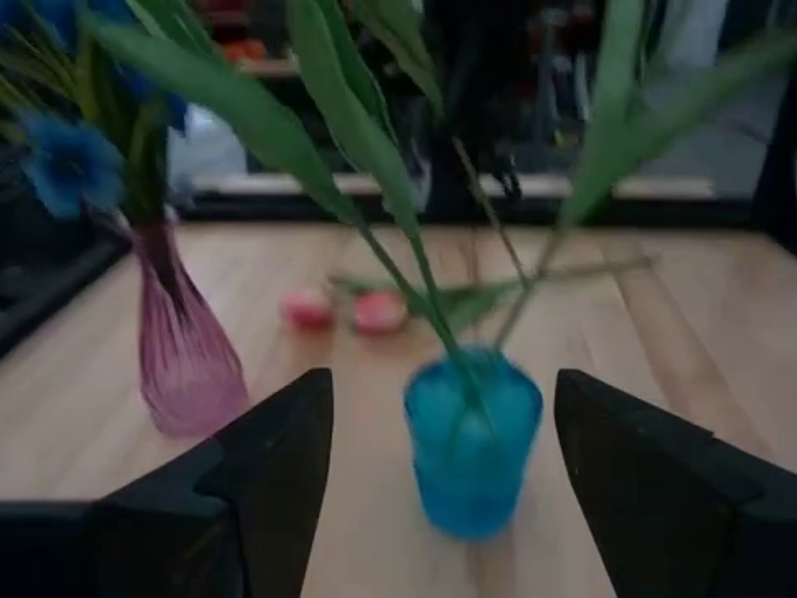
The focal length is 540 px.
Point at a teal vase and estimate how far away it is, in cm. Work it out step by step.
Pixel: (470, 431)
Endpoints: (409, 425), (526, 459)
Size in pixels = sqrt((526 - 409)**2 + (459 - 425)**2) = 122 px
Actual size ~ 5.8 cm
Depth = focal length * actual size / size in pixels = 540 * 5.8 / 122 = 25.7 cm
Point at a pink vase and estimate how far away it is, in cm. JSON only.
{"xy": [193, 389], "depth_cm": 35.3}
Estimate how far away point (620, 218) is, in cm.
62.7
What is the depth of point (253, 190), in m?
0.742
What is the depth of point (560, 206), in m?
0.637
